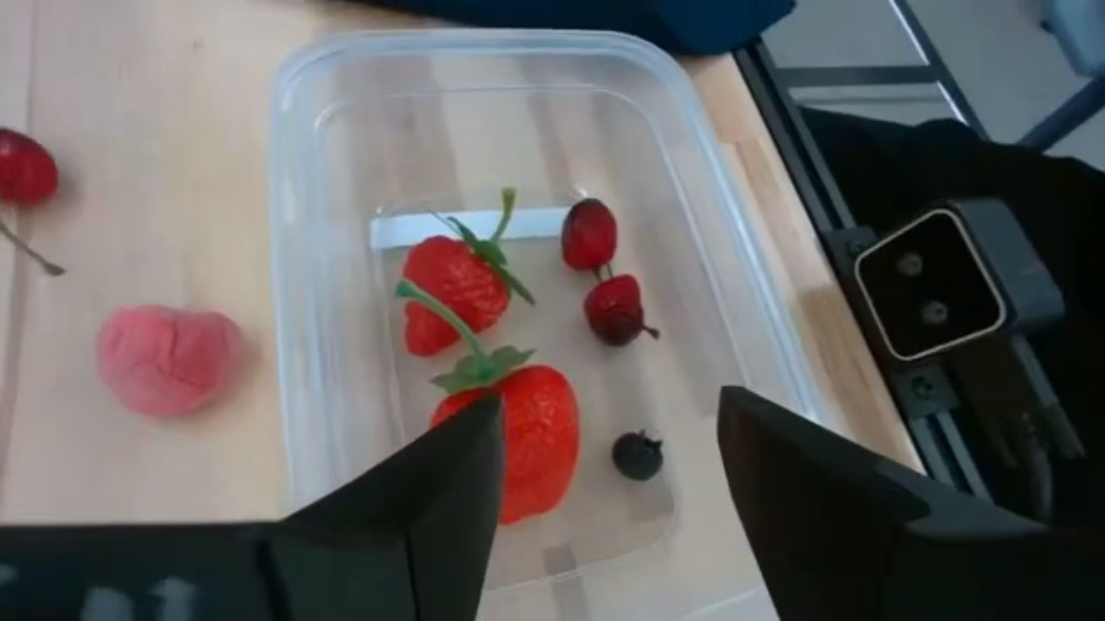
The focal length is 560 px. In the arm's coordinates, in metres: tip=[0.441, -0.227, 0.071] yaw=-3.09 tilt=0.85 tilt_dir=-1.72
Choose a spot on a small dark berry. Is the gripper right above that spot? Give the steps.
Small dark berry: at (637, 456)
Going straight down, the gripper lands at: (562, 461)
Error right in the image ~ 0.028 m
Error up in the image ~ 0.007 m
Image right, in the arm's axes = (cos(yaw), sin(yaw)) = (cos(-3.09), sin(-3.09)) = (-0.999, -0.052)
Image up, in the arm's axes = (-sin(yaw), cos(yaw)) = (0.052, -0.999)
Move = error right * image right + error up * image up = 0.028 * (-0.999, -0.052) + 0.007 * (0.052, -0.999) = (-0.028, -0.008) m
New position = tip + move = (0.441, -0.227) + (-0.028, -0.008) = (0.413, -0.235) m
Length of the move = sqrt((-0.028)**2 + (-0.008)**2) = 0.029 m
Lined up (within 0.02 m)? 0.029 >= 0.02, so no
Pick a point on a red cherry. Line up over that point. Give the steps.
Red cherry: at (21, 168)
Going straight down, the gripper lands at: (562, 461)
Error right in the image ~ -0.156 m
Error up in the image ~ 0.077 m
Image right, in the arm's axes = (cos(yaw), sin(yaw)) = (cos(-3.09), sin(-3.09)) = (-0.999, -0.052)
Image up, in the arm's axes = (-sin(yaw), cos(yaw)) = (0.052, -0.999)
Move = error right * image right + error up * image up = -0.156 * (-0.999, -0.052) + 0.077 * (0.052, -0.999) = (0.160, -0.069) m
New position = tip + move = (0.441, -0.227) + (0.160, -0.069) = (0.601, -0.296) m
Length of the move = sqrt(0.160**2 + (-0.069)**2) = 0.174 m
Lined up before moving (within 0.02 m)? 0.174 >= 0.02, so no
